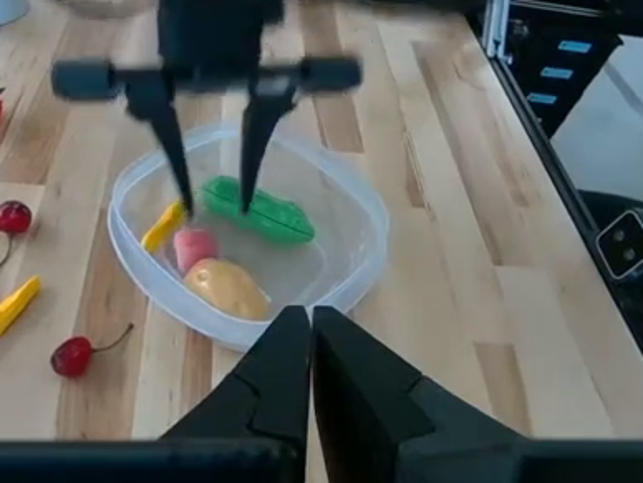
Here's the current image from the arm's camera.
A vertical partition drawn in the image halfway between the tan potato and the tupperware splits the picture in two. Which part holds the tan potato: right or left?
left
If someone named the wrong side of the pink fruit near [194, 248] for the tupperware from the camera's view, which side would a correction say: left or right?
right
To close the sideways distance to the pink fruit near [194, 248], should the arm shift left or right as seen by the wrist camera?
left
